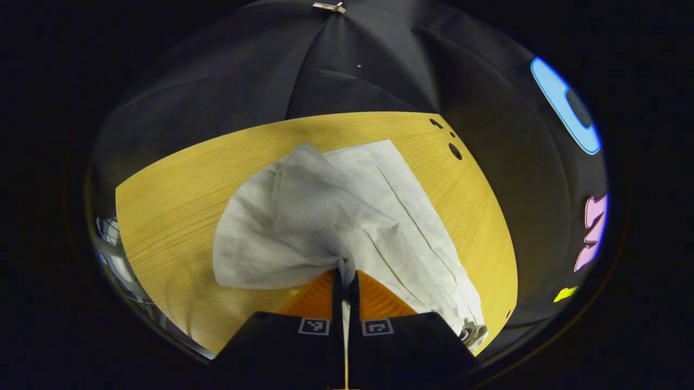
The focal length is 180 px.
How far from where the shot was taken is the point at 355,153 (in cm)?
21.3

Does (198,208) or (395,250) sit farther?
(395,250)

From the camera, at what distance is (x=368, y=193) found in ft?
0.64

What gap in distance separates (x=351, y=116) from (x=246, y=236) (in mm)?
235

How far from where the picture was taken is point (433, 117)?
1.376 feet

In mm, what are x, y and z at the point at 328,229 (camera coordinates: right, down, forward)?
(-16, 32, 150)

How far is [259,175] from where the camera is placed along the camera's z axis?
0.15m

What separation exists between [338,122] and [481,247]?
14.93 inches

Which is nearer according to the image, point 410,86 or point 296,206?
point 296,206

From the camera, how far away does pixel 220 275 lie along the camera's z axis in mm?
100

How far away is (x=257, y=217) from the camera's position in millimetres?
133

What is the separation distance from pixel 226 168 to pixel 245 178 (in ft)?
0.08

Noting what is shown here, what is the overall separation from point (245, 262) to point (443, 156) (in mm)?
396

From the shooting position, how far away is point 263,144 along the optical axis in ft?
0.53

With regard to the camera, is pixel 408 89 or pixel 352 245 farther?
pixel 408 89

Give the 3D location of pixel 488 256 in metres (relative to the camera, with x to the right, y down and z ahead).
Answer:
(0.315, 0.148, 0.268)

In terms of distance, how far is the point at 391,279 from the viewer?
0.517 ft
